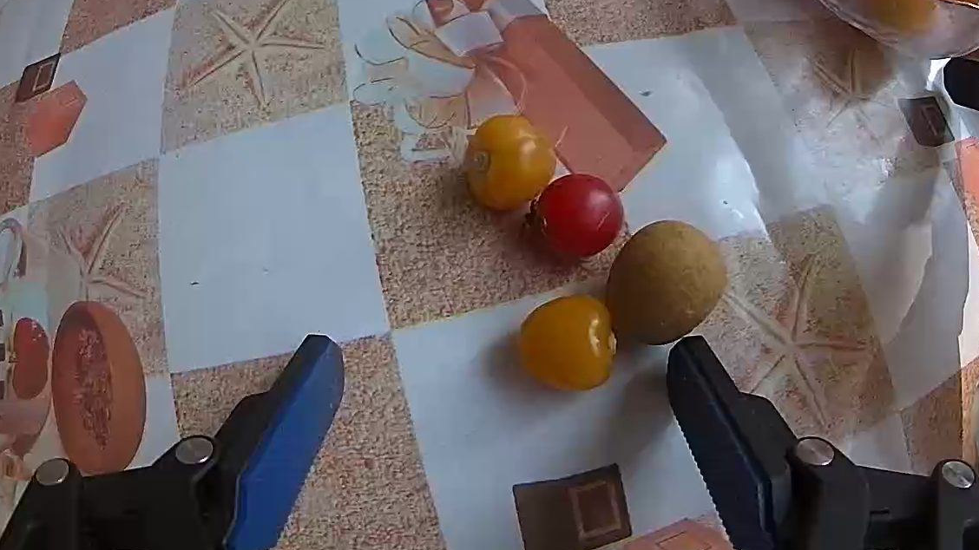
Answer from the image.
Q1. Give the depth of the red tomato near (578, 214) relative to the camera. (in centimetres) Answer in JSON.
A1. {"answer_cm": 11.9}

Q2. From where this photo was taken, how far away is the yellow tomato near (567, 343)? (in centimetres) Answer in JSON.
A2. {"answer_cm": 10.7}

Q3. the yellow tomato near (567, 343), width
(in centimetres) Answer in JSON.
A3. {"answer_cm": 2.1}

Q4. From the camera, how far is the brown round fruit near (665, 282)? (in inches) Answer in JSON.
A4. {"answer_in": 4.2}

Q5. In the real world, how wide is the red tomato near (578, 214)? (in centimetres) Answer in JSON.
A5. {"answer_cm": 2.0}

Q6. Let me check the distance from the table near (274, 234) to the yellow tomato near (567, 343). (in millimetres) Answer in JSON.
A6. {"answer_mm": 80}

